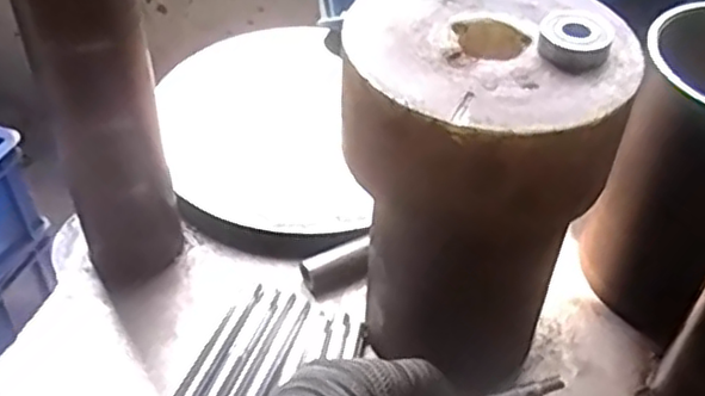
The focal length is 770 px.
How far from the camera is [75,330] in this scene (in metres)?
0.51

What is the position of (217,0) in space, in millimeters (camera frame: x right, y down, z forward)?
(-189, -279, 1110)

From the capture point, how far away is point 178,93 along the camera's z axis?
27.19 inches

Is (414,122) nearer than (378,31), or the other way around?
(414,122)

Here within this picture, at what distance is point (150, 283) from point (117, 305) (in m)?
0.03

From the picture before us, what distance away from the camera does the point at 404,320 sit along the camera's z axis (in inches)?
18.27

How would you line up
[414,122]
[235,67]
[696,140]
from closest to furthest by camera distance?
[414,122] < [696,140] < [235,67]

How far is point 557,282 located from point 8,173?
628mm

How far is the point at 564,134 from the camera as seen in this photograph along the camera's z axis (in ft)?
1.10

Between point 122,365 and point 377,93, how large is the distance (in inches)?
10.25

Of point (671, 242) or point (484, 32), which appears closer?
point (484, 32)

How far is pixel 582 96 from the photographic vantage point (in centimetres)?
34.8

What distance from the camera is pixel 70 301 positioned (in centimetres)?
52.7

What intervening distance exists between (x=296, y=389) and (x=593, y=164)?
0.18 metres

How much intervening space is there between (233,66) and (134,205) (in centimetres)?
24.2

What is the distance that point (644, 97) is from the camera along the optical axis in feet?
1.50

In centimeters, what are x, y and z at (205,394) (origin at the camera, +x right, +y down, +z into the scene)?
(-8.6, 11.6, 46.0)

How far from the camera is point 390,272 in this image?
44.4cm

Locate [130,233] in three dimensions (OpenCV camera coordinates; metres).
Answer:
(-0.145, 0.023, 0.519)

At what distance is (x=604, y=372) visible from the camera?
0.50 meters

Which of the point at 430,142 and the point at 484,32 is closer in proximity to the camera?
the point at 430,142

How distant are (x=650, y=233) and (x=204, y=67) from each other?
0.41 m

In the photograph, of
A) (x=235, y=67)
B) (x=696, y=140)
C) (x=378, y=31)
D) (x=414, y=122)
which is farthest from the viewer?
(x=235, y=67)
